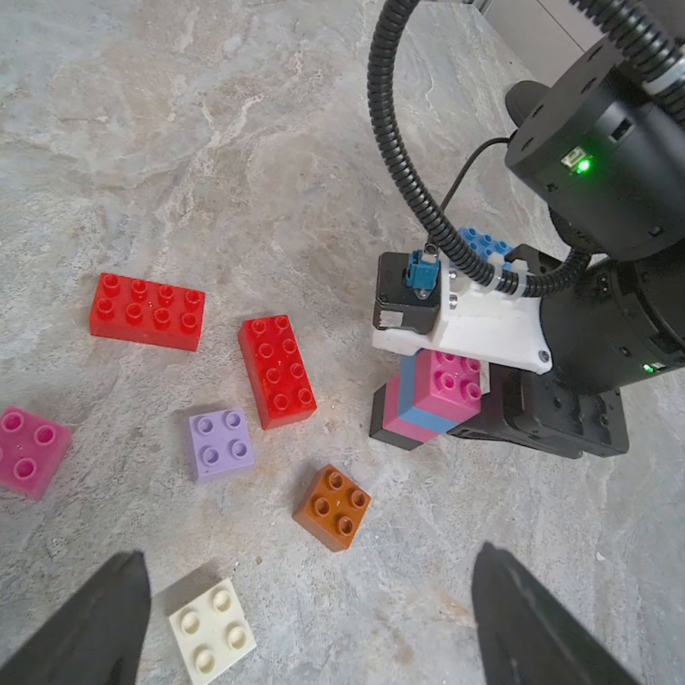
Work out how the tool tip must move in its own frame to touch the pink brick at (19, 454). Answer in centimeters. The TCP reaches the pink brick at (19, 454) after a tool-frame translation of 13.8 cm to the left, 7.0 cm down and 10.3 cm forward.
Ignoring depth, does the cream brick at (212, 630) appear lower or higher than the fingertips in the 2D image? In the 2D image, the cream brick at (212, 630) appears lower than the fingertips.
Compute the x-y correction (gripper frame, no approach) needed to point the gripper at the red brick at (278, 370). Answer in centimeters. Aligning the claw with the red brick at (278, 370) in the gripper's frame takes 2.1 cm to the left and 7.5 cm down.
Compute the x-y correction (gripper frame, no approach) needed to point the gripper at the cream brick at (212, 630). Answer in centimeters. To line the gripper up with the cream brick at (212, 630) in its own frame, it should move 4.6 cm to the left and 13.2 cm down.
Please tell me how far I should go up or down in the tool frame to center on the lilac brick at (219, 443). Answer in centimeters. The up/down move of the end effector in its own frame that lines it up with the lilac brick at (219, 443) is 8.8 cm down.
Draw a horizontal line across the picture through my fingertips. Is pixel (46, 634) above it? No.
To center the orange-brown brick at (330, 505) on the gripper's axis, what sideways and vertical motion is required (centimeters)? You'd move 0.9 cm to the right and 11.9 cm down.
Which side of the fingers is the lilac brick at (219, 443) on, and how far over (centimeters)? Roughly 5.0 cm to the left.
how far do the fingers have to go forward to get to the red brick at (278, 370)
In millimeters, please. 172 mm more.
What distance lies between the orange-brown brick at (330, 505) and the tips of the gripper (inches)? Estimated at 6.6 in.
